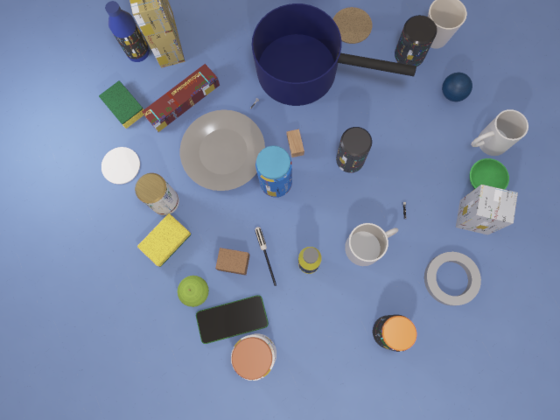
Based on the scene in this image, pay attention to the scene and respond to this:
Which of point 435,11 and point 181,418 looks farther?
point 435,11

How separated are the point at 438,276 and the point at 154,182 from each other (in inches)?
25.35

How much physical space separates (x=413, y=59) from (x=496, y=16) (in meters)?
0.27

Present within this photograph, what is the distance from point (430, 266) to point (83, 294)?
764 millimetres

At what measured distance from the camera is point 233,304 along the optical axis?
1.05m

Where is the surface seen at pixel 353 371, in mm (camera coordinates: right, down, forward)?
(156, 341, 1017)

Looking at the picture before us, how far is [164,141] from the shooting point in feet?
3.77

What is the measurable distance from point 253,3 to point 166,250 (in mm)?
661

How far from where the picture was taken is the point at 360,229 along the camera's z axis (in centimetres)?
105.5

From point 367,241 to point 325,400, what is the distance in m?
0.35

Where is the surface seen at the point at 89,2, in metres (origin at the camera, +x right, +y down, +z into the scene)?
(-0.491, -0.536, 1.242)

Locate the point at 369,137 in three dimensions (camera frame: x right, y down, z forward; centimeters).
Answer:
(18.7, -15.1, 100.5)

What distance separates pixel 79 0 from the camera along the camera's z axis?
124.4 cm

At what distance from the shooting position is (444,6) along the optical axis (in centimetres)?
112.6

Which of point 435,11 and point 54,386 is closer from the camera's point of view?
point 54,386

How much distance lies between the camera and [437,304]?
3.421 ft

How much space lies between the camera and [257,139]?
3.699 feet

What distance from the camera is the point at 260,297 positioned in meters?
1.05

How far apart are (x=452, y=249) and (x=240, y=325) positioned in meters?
0.50

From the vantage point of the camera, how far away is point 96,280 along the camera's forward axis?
107.7 centimetres

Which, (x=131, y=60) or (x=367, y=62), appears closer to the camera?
(x=367, y=62)
